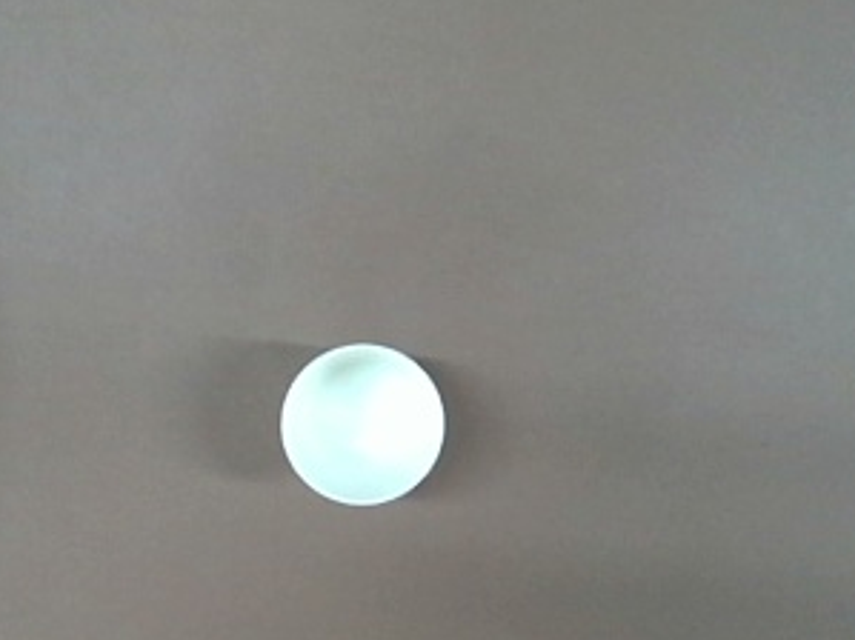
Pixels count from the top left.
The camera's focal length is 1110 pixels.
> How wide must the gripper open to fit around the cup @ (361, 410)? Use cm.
7.8 cm
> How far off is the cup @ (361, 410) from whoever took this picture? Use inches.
21.5 in
